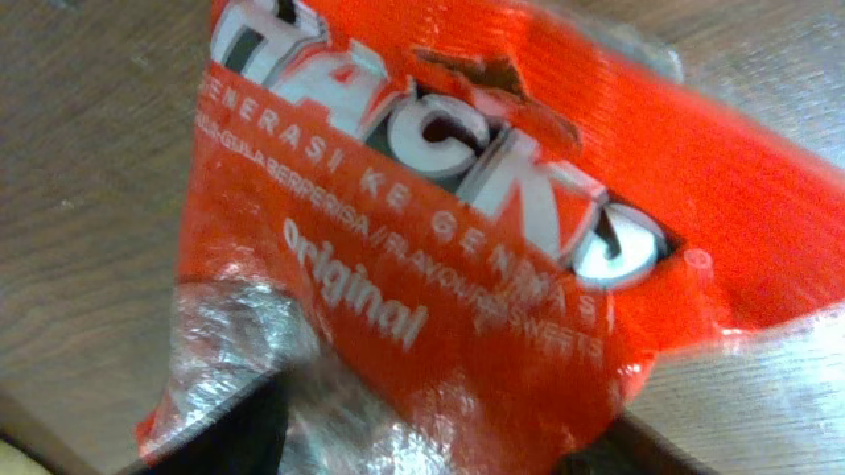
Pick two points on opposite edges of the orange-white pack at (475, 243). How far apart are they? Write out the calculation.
Real size ≈ 7.3 cm
Endpoints: (386, 405), (589, 41)
Size in the image = √((589 − 386)² + (405 − 41)²) = 417 px
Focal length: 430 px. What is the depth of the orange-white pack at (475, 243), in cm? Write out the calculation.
Distance = focal length × real size ÷ size in the image = 430 × 7.3 ÷ 417 = 7.5 cm
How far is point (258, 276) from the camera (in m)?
0.08
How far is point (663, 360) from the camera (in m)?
0.10
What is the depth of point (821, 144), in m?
0.08
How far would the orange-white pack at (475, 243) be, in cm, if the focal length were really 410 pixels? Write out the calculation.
Distance = focal length × real size ÷ size in the image = 410 × 7.3 ÷ 417 = 7.2 cm
